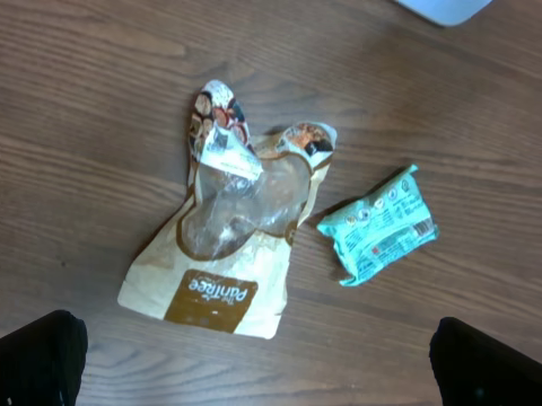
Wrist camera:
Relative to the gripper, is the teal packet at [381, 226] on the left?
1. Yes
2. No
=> 2
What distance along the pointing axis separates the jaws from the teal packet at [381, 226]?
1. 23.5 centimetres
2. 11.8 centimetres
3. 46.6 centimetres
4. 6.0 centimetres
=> 1
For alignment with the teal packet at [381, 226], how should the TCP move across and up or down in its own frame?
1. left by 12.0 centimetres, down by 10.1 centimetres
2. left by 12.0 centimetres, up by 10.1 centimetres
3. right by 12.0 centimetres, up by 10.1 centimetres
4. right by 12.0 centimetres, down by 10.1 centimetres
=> 4
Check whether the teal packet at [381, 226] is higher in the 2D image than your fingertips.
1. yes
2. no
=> 1
